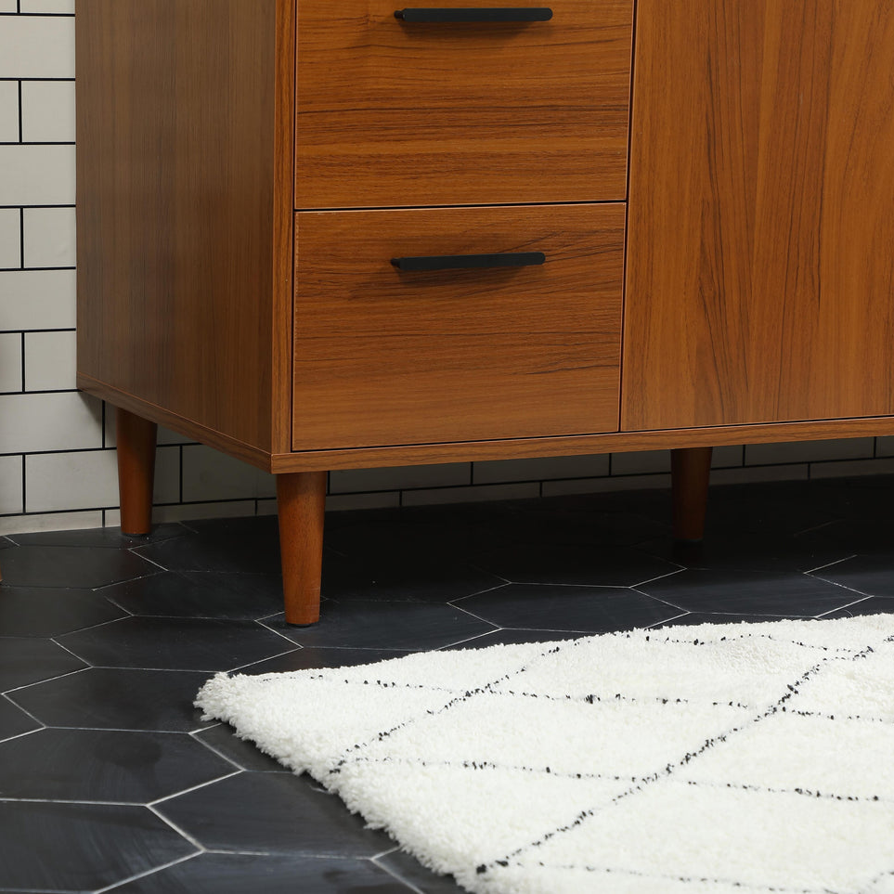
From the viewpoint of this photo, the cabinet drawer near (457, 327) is 7.3ft away.
